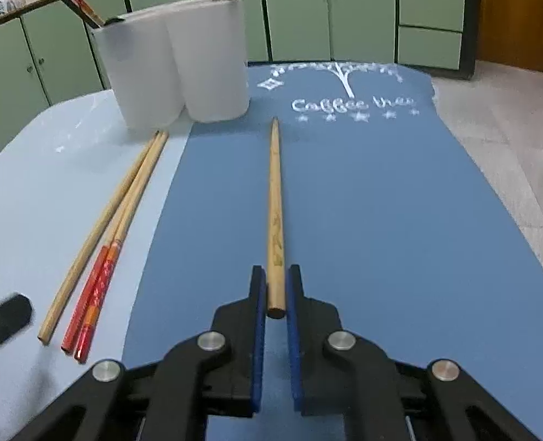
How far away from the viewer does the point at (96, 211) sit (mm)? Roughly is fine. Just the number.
246

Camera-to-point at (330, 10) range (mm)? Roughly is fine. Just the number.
1524

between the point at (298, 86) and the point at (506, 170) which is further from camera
point at (506, 170)

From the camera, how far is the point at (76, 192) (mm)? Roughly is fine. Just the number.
268

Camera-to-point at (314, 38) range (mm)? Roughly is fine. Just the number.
1668

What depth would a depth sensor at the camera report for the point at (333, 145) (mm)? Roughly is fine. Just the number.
276

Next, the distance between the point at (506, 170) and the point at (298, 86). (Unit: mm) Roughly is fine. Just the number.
1035

